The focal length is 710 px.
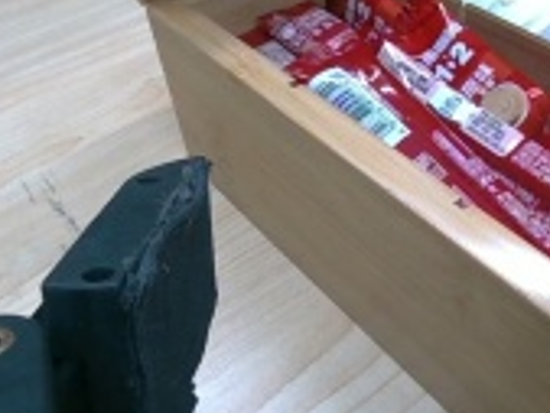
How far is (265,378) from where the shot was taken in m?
0.23

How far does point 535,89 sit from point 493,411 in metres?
0.09

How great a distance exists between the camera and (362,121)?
0.20 m

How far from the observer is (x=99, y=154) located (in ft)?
1.06

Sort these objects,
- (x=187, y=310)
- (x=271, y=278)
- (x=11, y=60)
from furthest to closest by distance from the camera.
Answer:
1. (x=11, y=60)
2. (x=271, y=278)
3. (x=187, y=310)

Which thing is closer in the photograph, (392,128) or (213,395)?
(392,128)

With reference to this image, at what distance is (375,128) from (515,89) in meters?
0.05

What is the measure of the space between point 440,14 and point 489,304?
10.8 centimetres

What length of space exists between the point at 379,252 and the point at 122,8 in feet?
0.94

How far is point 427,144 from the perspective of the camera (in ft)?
0.64

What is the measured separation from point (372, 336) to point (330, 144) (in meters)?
0.07

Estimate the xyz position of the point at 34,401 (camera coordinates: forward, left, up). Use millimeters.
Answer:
(65, 21, -17)

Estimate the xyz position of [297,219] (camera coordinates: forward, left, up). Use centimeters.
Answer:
(23.3, -0.8, -0.4)

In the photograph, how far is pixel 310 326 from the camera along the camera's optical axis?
236 millimetres

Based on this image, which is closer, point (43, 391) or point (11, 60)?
point (43, 391)

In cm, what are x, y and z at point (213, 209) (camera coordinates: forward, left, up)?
(28.5, 2.4, -0.1)

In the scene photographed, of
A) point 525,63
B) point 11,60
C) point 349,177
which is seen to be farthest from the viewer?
point 11,60

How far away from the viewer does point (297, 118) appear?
200 mm

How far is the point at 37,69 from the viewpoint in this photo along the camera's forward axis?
383mm

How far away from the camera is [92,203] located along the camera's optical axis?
0.982ft

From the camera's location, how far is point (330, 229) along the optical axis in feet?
0.70

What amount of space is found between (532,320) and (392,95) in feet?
0.28

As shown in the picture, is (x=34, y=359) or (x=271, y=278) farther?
(x=271, y=278)
